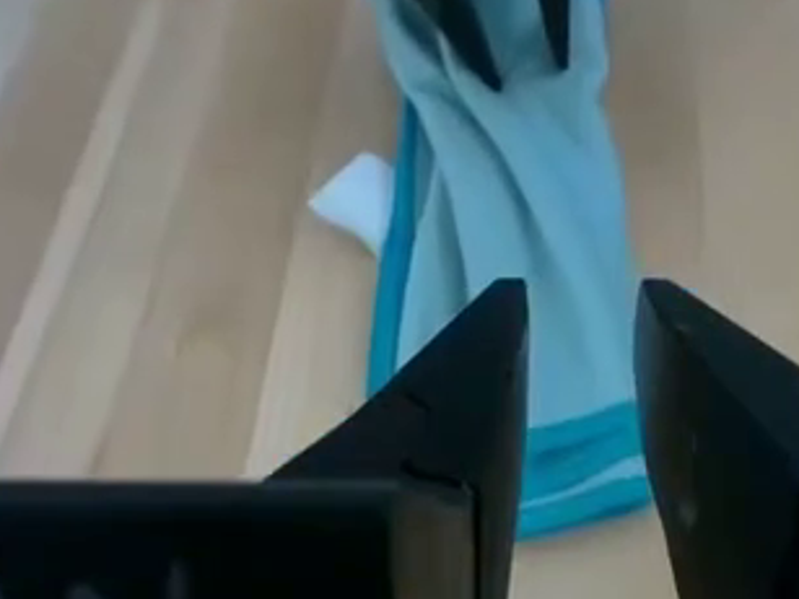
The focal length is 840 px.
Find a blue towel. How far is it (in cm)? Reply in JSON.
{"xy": [509, 211], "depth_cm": 27.8}
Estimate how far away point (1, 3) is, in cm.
36.9
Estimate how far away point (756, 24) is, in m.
0.315
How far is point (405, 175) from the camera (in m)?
0.294
